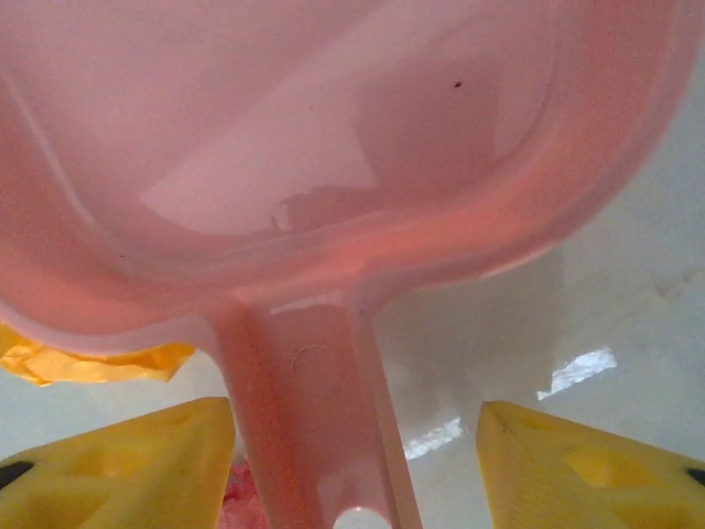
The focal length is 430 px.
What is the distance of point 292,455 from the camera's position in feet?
0.293

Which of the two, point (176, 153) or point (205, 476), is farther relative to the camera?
point (176, 153)

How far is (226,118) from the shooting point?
3.88 inches

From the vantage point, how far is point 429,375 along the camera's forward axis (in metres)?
0.108

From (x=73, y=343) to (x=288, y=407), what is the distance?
0.045 meters

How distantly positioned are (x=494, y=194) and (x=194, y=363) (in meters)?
0.089

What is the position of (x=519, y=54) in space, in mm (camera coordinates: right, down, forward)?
(33, -41, 85)

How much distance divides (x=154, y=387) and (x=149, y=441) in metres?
0.054

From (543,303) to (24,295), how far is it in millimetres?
113

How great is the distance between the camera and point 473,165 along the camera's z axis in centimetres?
9.2

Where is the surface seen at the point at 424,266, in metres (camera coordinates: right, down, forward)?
(0.013, 0.000, 0.074)

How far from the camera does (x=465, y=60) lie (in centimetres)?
8.7

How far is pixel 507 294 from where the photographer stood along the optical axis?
0.099 metres

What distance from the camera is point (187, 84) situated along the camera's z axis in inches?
3.86

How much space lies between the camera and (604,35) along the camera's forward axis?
8.2 cm

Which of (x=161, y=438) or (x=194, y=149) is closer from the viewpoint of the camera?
(x=161, y=438)

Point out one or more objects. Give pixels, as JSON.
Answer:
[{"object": "orange scrap", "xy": [94, 362]}]
